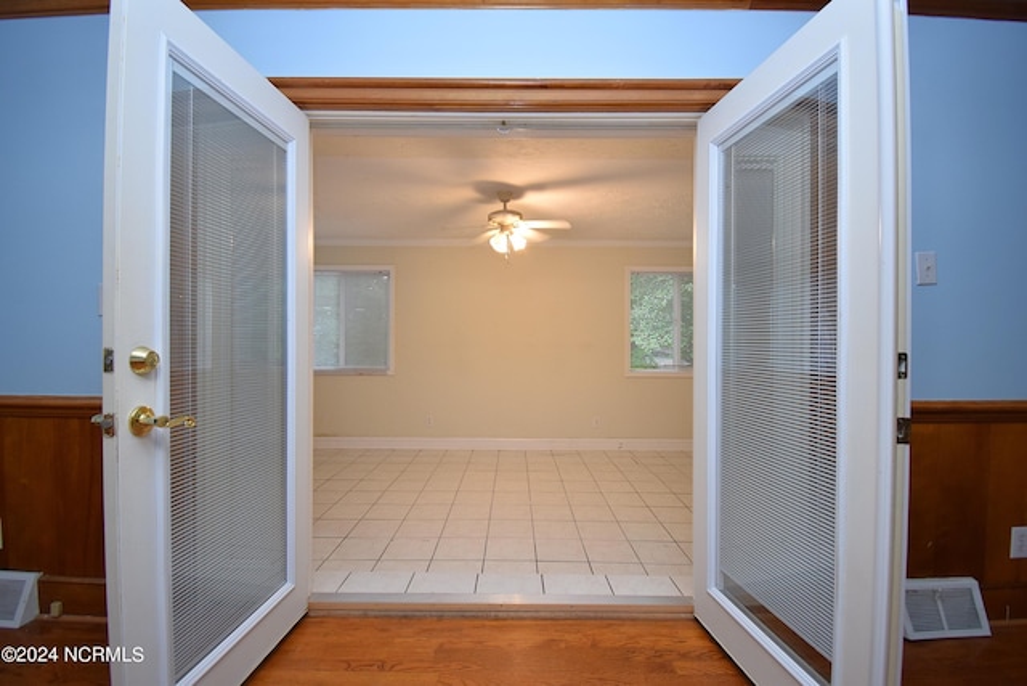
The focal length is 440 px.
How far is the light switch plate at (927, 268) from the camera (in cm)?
160.2
